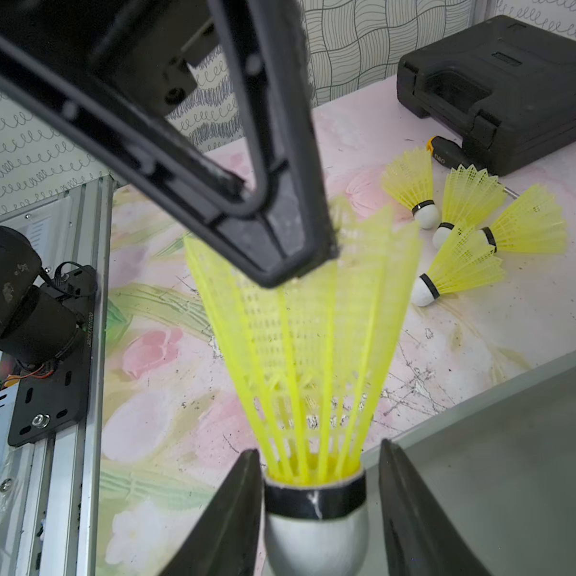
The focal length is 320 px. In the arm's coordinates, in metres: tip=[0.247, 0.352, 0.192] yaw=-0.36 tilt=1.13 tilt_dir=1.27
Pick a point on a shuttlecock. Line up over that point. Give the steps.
Shuttlecock: pixel (409, 173)
Where the gripper would land: (319, 465)
Offset right in the picture: about 0.086 m
Offset up in the picture: about 0.291 m
Picture right, in the arm's axes = (cos(yaw), sin(yaw)) = (cos(-0.36), sin(-0.36)) = (0.936, -0.352)
Picture up, in the arm's axes = (-sin(yaw), cos(yaw)) = (0.352, 0.936)
Move = offset right * picture right + offset up * picture up = 0.086 * (0.936, -0.352) + 0.291 * (0.352, 0.936) = (0.183, 0.242) m
Target = tip + move = (0.247, 0.352) + (0.183, 0.242) = (0.430, 0.594) m
Length of the move = sqrt(0.183^2 + 0.242^2) = 0.303 m
Lined up before moving (within 0.02 m)? 0.303 >= 0.02, so no
